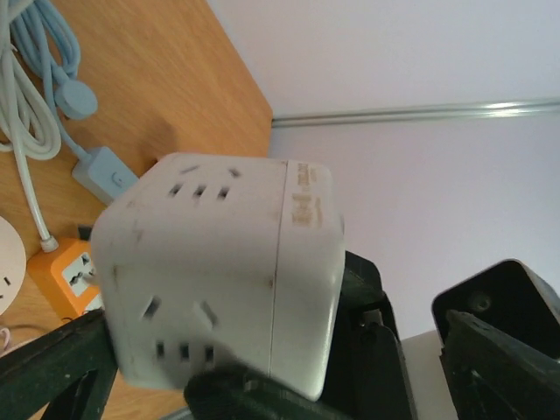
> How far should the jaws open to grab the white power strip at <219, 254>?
53 millimetres
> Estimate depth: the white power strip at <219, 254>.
72 millimetres
